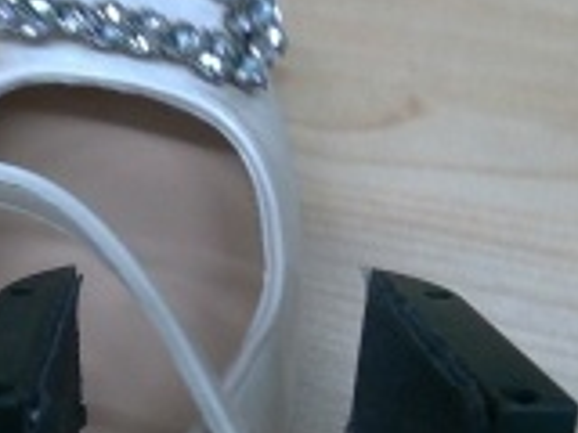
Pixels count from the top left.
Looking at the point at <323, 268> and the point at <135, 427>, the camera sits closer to the point at <135, 427>.
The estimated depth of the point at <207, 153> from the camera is 16.6 cm.
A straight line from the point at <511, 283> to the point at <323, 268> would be 4.2 cm long.
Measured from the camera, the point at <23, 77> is 13.8 cm away.
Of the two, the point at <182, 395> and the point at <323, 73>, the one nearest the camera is the point at <182, 395>.
